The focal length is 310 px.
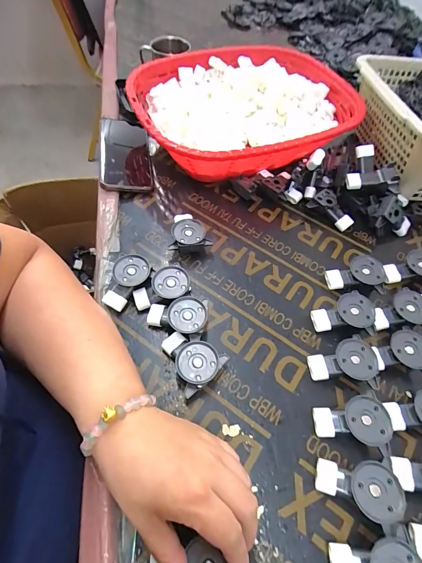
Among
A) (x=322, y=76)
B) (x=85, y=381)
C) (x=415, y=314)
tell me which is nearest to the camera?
(x=85, y=381)

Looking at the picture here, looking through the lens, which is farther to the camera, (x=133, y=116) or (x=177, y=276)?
(x=133, y=116)

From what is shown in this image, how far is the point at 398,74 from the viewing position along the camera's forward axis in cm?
53.9

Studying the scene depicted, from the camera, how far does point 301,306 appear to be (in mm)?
385

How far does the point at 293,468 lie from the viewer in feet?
0.959

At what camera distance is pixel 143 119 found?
418mm

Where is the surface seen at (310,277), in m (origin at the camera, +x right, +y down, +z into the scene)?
(0.132, -0.005, 0.407)

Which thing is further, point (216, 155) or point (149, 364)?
point (216, 155)

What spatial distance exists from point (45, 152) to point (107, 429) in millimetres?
1698

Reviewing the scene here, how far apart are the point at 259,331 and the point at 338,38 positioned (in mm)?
814

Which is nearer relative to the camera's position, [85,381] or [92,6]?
[85,381]

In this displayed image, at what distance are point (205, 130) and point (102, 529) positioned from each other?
55.5cm

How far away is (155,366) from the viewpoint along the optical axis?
332mm

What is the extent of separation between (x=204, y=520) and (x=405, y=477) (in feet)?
0.662

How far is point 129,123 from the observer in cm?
54.7

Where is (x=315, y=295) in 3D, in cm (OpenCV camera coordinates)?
(13.5, 1.8, 39.4)

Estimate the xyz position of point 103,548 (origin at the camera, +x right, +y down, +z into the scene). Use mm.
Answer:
(-86, 214, 245)

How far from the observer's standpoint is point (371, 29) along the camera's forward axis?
746mm

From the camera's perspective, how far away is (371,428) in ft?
0.956

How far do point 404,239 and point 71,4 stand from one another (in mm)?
1483

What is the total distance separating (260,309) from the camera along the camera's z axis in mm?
377

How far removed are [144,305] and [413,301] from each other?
32.0 centimetres

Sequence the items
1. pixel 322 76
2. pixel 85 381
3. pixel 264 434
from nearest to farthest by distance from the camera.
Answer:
pixel 85 381
pixel 264 434
pixel 322 76
